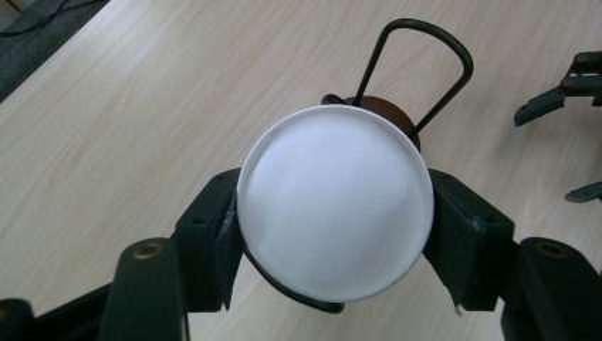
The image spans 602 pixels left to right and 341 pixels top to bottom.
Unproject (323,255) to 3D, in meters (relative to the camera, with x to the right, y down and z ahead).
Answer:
(0.006, 0.022, 0.082)

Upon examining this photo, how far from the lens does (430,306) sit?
0.902 ft

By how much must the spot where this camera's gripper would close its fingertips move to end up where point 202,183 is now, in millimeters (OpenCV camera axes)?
(-108, 6, 192)

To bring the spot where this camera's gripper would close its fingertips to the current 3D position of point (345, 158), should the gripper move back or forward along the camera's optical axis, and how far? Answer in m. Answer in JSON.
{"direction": "back", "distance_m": 0.030}

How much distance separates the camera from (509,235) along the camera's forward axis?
0.07m

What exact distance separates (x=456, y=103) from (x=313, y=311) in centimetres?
26.1

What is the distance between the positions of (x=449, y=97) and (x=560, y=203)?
18.0 centimetres

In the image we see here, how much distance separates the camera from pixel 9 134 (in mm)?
321

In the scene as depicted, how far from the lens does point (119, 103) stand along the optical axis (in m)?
0.33

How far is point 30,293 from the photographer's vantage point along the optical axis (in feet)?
0.91

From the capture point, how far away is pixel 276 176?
85mm

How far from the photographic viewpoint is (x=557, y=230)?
0.964 feet

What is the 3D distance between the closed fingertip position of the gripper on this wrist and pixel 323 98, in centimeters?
23.5

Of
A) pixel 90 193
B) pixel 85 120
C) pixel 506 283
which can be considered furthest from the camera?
pixel 85 120

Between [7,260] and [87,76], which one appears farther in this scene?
[87,76]

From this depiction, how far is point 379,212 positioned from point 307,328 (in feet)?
0.75

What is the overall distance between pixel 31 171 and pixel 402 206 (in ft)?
1.24

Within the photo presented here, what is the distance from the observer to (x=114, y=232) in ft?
0.96

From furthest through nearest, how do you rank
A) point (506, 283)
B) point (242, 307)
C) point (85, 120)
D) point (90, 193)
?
point (85, 120)
point (90, 193)
point (242, 307)
point (506, 283)

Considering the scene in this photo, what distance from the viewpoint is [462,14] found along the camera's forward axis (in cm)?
36.5

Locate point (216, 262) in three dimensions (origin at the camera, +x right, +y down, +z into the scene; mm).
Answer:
(-20, 21, 71)

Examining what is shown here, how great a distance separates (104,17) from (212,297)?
41.7cm

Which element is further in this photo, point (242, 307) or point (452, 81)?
point (452, 81)

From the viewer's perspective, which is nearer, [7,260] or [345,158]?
[345,158]

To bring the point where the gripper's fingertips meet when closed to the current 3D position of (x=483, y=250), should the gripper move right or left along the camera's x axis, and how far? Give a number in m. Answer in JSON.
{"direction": "right", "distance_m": 0.032}

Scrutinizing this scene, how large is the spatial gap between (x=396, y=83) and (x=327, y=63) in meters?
0.08

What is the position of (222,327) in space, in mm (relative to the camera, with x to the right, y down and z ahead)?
(-70, 138, 270)
